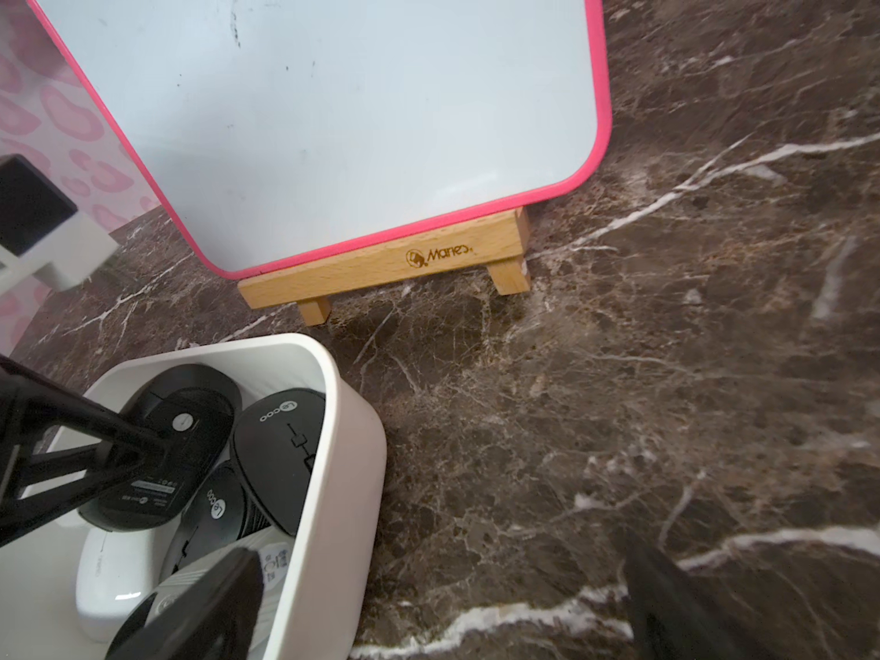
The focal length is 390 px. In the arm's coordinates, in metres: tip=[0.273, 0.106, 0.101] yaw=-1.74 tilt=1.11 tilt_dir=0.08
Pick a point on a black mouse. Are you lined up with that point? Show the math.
Black mouse: pixel (188, 403)
Going straight down, the gripper lands at: (532, 596)
Gap right in the picture: about -0.170 m
Gap up in the picture: about 0.087 m
Picture right, in the arm's axes = (cos(yaw), sin(yaw)) = (cos(-1.74), sin(-1.74)) = (-0.168, -0.986)
Picture up, in the arm's axes = (-sin(yaw), cos(yaw)) = (0.986, -0.168)
Move = gap right * picture right + gap up * picture up = -0.170 * (-0.168, -0.986) + 0.087 * (0.986, -0.168) = (0.114, 0.153) m
New position = tip + move = (0.273, 0.106) + (0.114, 0.153) = (0.387, 0.259) m
Length of the move = sqrt(0.114^2 + 0.153^2) = 0.191 m
Lined up (within 0.02 m)? 0.191 >= 0.02, so no
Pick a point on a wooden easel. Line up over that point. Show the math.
Wooden easel: pixel (489, 242)
Going straight down, the gripper lands at: (532, 596)
Gap right in the picture: about 0.012 m, after correcting for the viewing angle (in raw pixels, the point is left of the landing spot)
Gap up in the picture: about 0.134 m
Picture right, in the arm's axes = (cos(yaw), sin(yaw)) = (cos(-1.74), sin(-1.74)) = (-0.168, -0.986)
Picture up, in the arm's axes = (-sin(yaw), cos(yaw)) = (0.986, -0.168)
Move = gap right * picture right + gap up * picture up = 0.012 * (-0.168, -0.986) + 0.134 * (0.986, -0.168) = (0.130, -0.034) m
New position = tip + move = (0.273, 0.106) + (0.130, -0.034) = (0.403, 0.072) m
Length of the move = sqrt(0.130^2 + (-0.034)^2) = 0.134 m
Lined up already (within 0.02 m)? 0.134 >= 0.02, so no
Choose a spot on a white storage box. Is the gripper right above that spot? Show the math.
White storage box: pixel (26, 649)
Going straight down, the gripper lands at: (532, 596)
Gap right in the picture: about -0.261 m
Gap up in the picture: about -0.022 m
Picture right, in the arm's axes = (cos(yaw), sin(yaw)) = (cos(-1.74), sin(-1.74)) = (-0.168, -0.986)
Picture up, in the arm's axes = (-sin(yaw), cos(yaw)) = (0.986, -0.168)
Move = gap right * picture right + gap up * picture up = -0.261 * (-0.168, -0.986) + (-0.022) * (0.986, -0.168) = (0.022, 0.261) m
New position = tip + move = (0.273, 0.106) + (0.022, 0.261) = (0.295, 0.367) m
Length of the move = sqrt(0.022^2 + 0.261^2) = 0.262 m
Lined up (within 0.02 m)? 0.262 >= 0.02, so no
